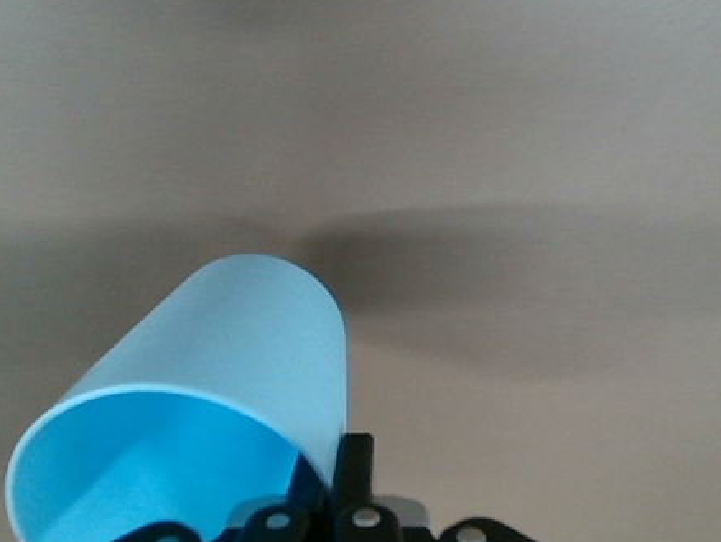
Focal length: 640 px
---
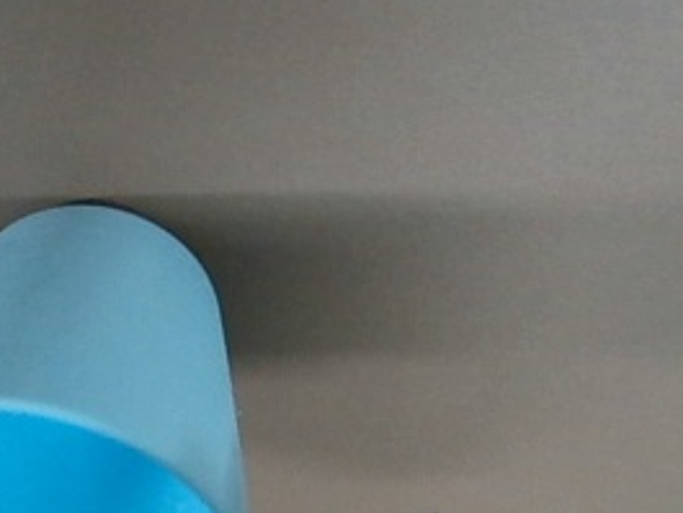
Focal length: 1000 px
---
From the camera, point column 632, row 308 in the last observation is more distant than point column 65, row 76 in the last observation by 3.5 centimetres.
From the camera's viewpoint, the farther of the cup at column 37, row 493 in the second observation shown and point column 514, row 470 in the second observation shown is point column 514, row 470 in the second observation shown.
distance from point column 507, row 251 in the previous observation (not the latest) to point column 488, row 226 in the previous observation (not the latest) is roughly 1.3 centimetres
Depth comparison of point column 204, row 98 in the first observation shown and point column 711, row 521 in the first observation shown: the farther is point column 711, row 521 in the first observation shown.
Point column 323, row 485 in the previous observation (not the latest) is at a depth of 13.6 centimetres.
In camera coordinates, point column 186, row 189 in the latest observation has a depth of 21.1 centimetres.
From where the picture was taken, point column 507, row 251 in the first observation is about 23.4 centimetres away.
